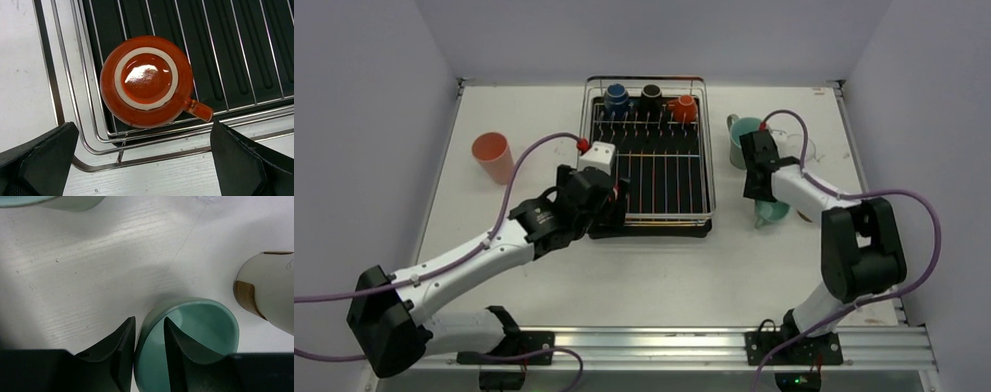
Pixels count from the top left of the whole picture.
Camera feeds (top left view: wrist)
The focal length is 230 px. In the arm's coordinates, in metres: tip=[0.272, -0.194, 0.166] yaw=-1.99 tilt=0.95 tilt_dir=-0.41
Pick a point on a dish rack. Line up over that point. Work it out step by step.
Dish rack: pixel (245, 27)
Spot straight below the gripper: (147, 133)
Gap right in the picture ~ 0.116 m
Gap up in the picture ~ 0.123 m
Picture right, in the arm's axes = (cos(yaw), sin(yaw)) = (cos(-1.99), sin(-1.99)) = (-0.407, -0.913)
Picture up, in the arm's axes = (-sin(yaw), cos(yaw)) = (0.913, -0.407)
Move = gap right * picture right + gap up * picture up = 0.116 * (-0.407, -0.913) + 0.123 * (0.913, -0.407) = (0.065, -0.156) m
Target = tip + move = (0.272, -0.194) + (0.065, -0.156) = (0.337, -0.350) m
Length of the move = sqrt(0.065**2 + (-0.156)**2) = 0.169 m
Lined up before the move (within 0.02 m)? 0.169 >= 0.02, so no
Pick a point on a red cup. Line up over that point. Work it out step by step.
Red cup: pixel (146, 81)
Spot straight below the gripper: (147, 133)
Gap right in the picture ~ 0.001 m
Gap up in the picture ~ 0.043 m
Picture right, in the arm's axes = (cos(yaw), sin(yaw)) = (cos(-1.99), sin(-1.99)) = (-0.407, -0.913)
Picture up, in the arm's axes = (-sin(yaw), cos(yaw)) = (0.913, -0.407)
Move = gap right * picture right + gap up * picture up = 0.001 * (-0.407, -0.913) + 0.043 * (0.913, -0.407) = (0.039, -0.018) m
Target = tip + move = (0.272, -0.194) + (0.039, -0.018) = (0.311, -0.212) m
Length of the move = sqrt(0.039**2 + (-0.018)**2) = 0.043 m
Lined up before the move (within 0.02 m)? 0.043 >= 0.02, so no
